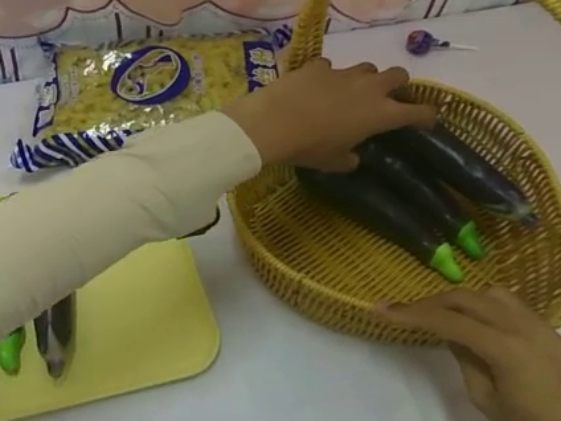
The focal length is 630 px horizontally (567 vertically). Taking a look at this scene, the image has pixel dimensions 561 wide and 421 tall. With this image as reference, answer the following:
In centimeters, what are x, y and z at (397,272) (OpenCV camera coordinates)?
(9.4, 5.7, 56.1)

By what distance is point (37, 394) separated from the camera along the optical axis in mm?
467

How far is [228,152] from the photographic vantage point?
342 millimetres

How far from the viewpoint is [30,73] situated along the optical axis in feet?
2.118

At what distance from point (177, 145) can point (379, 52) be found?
1.445 ft

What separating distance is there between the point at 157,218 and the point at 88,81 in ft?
1.100

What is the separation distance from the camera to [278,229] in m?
0.573

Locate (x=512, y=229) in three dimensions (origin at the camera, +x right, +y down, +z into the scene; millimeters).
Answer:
(190, 17, 582)

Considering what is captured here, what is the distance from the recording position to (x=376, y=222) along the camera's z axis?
1.889 feet

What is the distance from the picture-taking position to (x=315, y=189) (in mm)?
588

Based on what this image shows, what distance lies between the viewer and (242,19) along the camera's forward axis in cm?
68.3

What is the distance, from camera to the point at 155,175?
0.317 meters

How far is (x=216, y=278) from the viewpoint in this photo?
1.791 ft

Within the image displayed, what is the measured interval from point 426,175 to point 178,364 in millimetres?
280

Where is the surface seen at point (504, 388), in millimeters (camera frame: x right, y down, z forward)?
(125, 113, 401)

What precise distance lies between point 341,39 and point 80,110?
308 millimetres

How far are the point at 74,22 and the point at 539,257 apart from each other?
1.574ft
